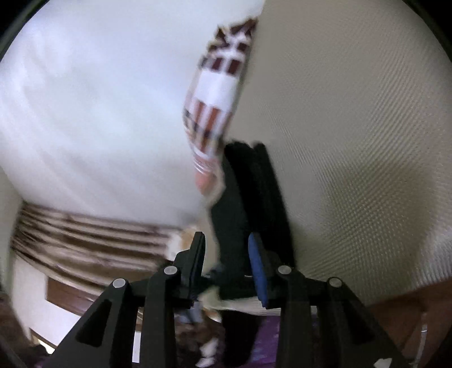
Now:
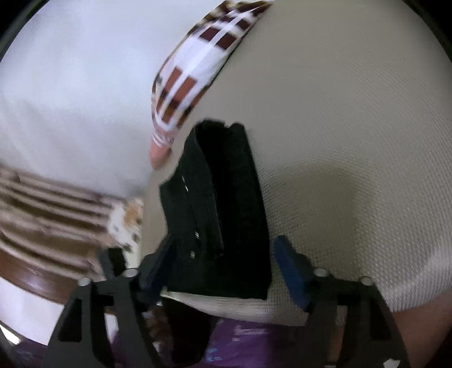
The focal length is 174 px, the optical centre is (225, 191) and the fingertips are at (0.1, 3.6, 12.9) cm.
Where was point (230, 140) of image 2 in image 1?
[254, 158]
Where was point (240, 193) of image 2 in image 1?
[265, 201]
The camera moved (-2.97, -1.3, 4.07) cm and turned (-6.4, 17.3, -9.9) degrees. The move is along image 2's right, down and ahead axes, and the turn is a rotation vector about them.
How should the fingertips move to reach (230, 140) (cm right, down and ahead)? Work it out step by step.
Same point in image 1: (254, 158)
Lens distortion: too large to triangulate
Depth by eye ≈ 21.1 cm
Right of the camera ≈ 0.6 cm
Down from the camera ≈ -6.4 cm
Offset = (right, down, depth) - fingertips = (0.6, -6.4, 21.1) - (0.1, 3.6, 12.9) = (0.5, -10.0, 8.2) cm
If I closed now, would that point be between the fingertips? no
